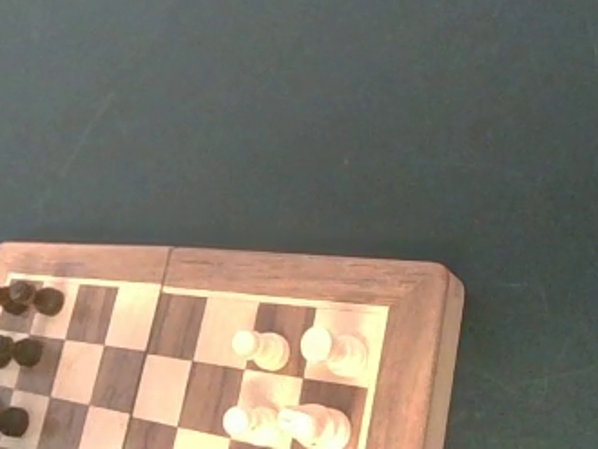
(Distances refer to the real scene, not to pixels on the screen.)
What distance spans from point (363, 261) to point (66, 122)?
267mm

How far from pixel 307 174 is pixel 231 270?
66 millimetres

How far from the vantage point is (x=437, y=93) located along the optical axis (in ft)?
1.122

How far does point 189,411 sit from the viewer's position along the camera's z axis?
0.317m

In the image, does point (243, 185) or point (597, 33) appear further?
point (243, 185)

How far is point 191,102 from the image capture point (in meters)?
0.423

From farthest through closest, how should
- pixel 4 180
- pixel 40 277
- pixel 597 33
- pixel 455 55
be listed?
pixel 4 180, pixel 40 277, pixel 455 55, pixel 597 33

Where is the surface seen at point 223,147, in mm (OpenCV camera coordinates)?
(-42, -42, 397)

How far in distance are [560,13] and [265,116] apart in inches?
6.10

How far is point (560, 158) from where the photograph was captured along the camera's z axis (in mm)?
301

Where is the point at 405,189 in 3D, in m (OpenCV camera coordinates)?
(0.049, -0.016, 0.332)

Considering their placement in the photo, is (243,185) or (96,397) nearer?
(96,397)

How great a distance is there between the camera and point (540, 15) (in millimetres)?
330

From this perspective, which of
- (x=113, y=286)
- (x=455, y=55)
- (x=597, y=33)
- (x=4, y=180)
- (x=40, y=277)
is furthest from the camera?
(x=4, y=180)

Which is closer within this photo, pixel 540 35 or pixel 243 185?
pixel 540 35

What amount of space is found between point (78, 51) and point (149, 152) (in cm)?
12.5

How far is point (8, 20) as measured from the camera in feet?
1.834

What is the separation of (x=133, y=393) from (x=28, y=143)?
9.17 inches

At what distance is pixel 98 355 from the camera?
355 mm

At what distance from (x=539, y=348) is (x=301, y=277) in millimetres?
103

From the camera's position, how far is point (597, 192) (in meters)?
0.289

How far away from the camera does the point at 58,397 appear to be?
1.179 ft

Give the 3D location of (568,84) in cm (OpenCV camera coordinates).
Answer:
(11.6, -6.0, 31.1)
